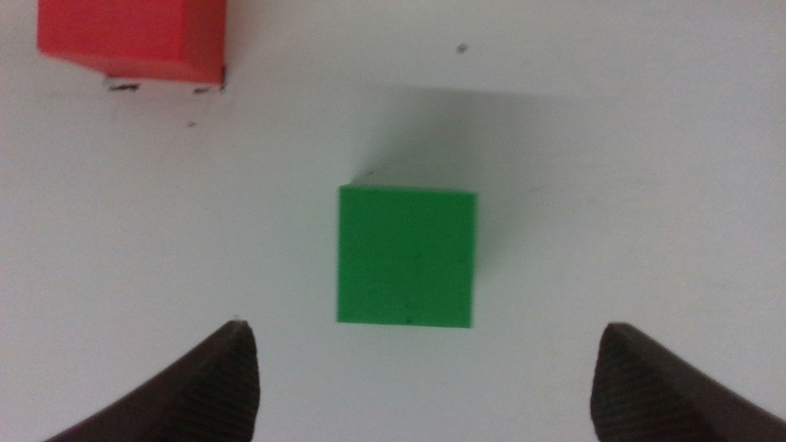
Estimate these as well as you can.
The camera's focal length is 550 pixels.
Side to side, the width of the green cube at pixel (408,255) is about 4.7 centimeters.
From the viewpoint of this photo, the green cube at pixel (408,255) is 19.1 centimeters away.
